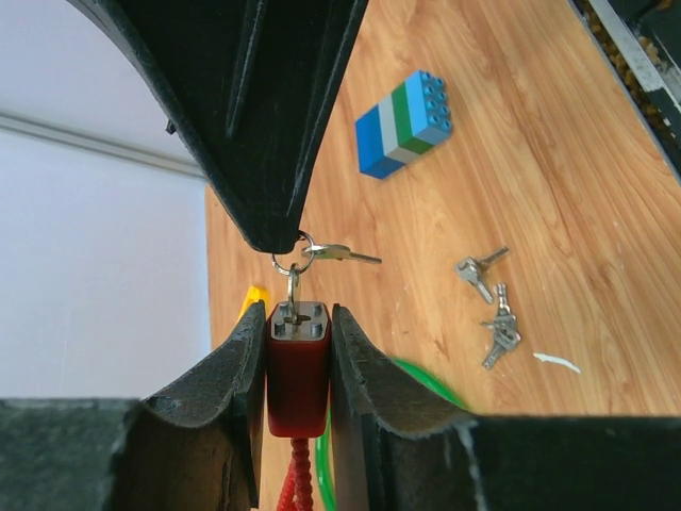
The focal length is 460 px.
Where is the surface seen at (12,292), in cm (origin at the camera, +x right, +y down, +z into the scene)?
(-51.0, 5.7, 67.3)

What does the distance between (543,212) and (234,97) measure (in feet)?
0.982

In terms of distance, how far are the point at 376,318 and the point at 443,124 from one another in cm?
20.1

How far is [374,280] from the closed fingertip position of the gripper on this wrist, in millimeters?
346

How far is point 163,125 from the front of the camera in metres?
0.860

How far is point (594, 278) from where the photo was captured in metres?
0.318

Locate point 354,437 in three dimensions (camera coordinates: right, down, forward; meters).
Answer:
(0.002, 0.033, 0.084)

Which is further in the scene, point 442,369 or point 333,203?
point 333,203

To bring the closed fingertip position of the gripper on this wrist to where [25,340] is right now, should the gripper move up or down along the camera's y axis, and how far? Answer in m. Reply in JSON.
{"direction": "down", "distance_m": 0.109}

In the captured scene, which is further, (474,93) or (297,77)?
(474,93)

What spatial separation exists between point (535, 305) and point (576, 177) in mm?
96

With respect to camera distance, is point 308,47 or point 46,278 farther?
point 46,278

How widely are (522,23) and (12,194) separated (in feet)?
2.591

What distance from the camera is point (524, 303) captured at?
35.4 cm

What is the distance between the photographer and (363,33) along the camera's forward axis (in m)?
0.578

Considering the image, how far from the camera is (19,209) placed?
731 millimetres

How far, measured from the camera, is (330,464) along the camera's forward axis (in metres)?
0.500

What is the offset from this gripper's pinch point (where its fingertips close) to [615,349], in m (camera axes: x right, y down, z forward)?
(0.185, 0.041, 0.152)

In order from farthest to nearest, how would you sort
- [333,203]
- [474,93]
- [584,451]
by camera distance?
[333,203] > [474,93] > [584,451]

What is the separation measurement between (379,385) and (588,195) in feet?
0.987

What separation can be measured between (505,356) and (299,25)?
31.1 centimetres

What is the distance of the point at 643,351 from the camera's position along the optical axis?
0.948 feet

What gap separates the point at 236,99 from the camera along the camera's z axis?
11.3cm

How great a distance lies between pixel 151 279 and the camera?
81.9 centimetres

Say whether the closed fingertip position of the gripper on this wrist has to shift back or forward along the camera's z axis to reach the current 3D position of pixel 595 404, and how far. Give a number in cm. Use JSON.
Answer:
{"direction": "forward", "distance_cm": 15.6}

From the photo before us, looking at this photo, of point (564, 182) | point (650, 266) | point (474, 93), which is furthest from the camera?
point (474, 93)

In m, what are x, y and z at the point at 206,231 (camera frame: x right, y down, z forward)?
(-0.271, -0.048, 0.913)
